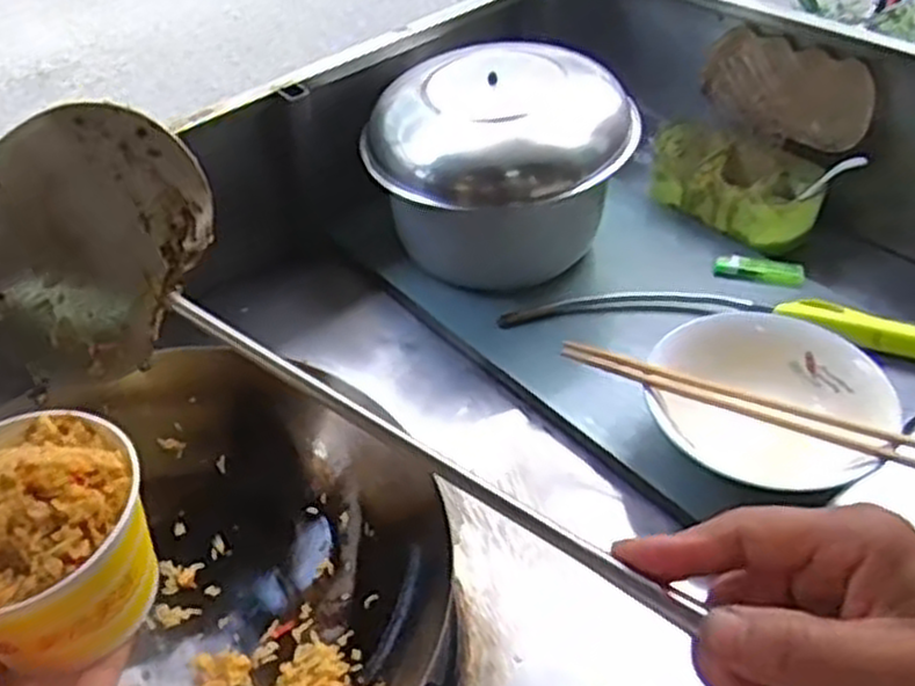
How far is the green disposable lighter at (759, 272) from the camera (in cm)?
82.8
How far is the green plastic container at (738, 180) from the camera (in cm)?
89.0
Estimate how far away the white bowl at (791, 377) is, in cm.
69.2
